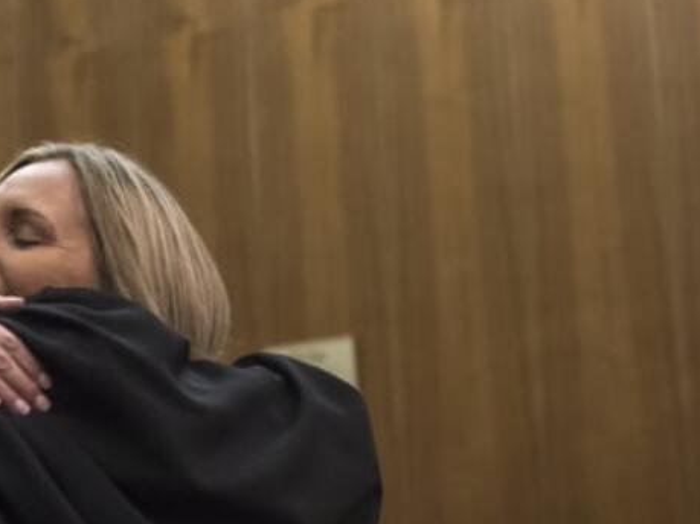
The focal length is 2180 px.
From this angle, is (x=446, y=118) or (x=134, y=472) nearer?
(x=134, y=472)

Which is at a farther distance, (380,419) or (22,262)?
(380,419)

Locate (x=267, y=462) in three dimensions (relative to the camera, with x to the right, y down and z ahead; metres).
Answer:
(-0.09, 0.22, 2.46)

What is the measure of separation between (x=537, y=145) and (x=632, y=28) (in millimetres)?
478

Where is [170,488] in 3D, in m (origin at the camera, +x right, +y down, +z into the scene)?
(-0.19, 0.24, 2.37)

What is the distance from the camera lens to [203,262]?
2.71m

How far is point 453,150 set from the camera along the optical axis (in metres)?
7.07

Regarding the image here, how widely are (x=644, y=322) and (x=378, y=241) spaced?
947 millimetres

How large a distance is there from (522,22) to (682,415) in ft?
4.51

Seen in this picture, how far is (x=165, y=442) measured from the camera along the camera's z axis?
7.76 ft

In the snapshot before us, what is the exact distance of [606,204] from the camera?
6.83 metres

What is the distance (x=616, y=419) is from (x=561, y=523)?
0.36m

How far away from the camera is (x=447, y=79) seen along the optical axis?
711 centimetres

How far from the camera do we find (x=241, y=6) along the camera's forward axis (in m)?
7.49

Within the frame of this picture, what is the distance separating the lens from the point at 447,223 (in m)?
7.05

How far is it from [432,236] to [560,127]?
55 centimetres

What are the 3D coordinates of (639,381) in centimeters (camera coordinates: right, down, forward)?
(89, 36, 670)

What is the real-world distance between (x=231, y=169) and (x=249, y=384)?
195 inches

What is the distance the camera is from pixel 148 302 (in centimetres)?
262

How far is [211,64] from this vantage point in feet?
24.7

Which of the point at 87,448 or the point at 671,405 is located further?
the point at 671,405
